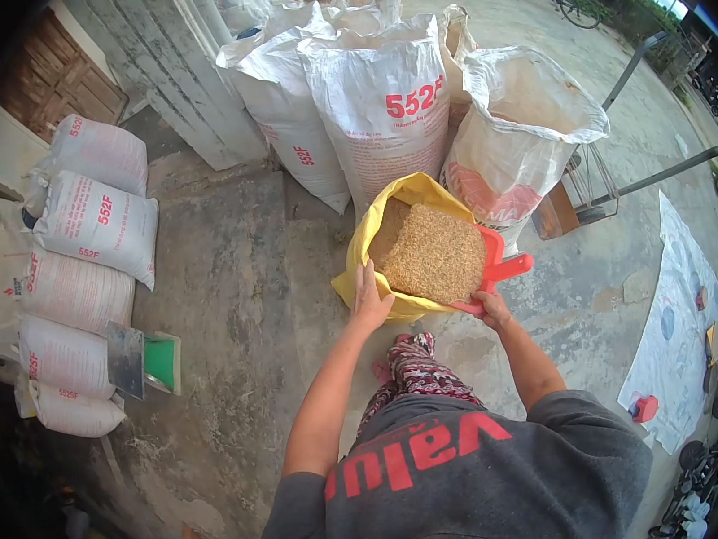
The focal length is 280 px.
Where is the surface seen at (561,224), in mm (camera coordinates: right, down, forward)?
(1206, -282, 1303)

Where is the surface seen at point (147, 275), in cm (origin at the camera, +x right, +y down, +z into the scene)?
(-125.3, 2.5, 127.0)

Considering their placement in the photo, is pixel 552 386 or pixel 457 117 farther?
pixel 457 117

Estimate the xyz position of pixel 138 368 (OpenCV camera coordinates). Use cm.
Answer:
(-98.6, 42.6, 86.7)

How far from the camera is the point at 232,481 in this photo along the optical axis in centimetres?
108.0

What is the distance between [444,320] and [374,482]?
1185 mm

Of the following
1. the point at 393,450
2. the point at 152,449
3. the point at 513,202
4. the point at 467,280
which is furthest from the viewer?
the point at 152,449

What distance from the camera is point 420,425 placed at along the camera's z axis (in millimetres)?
297

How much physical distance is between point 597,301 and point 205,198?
2.50 m

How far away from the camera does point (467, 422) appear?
24.2 centimetres

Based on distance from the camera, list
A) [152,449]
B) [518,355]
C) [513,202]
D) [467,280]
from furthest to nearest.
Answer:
1. [152,449]
2. [513,202]
3. [467,280]
4. [518,355]

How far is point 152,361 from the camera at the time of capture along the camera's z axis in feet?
3.41

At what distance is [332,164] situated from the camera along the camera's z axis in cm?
110.6

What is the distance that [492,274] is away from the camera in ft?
2.00

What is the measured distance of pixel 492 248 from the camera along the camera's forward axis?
0.66 meters

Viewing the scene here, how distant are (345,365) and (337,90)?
68.4cm

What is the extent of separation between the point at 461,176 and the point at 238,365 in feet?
4.22

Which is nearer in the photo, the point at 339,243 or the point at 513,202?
the point at 513,202

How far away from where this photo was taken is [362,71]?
1.886 ft

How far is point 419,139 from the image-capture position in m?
0.72

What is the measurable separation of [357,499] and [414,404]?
268mm

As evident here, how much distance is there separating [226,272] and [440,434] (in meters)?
1.35

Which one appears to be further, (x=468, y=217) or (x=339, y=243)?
(x=339, y=243)
